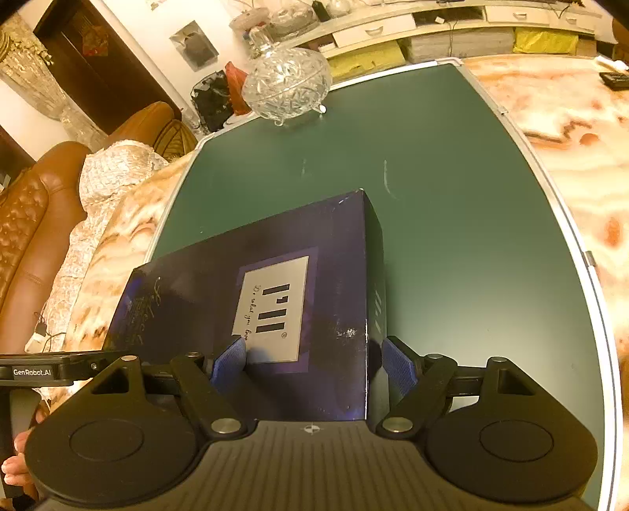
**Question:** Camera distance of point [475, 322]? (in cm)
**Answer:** approximately 19.3cm

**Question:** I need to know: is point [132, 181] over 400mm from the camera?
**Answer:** yes

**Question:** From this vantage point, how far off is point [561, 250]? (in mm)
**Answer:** approximately 181mm

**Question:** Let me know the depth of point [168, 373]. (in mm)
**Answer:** approximately 83mm

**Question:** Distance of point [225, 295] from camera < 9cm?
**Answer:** no

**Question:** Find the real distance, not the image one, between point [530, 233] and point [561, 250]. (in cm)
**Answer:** approximately 3.4cm

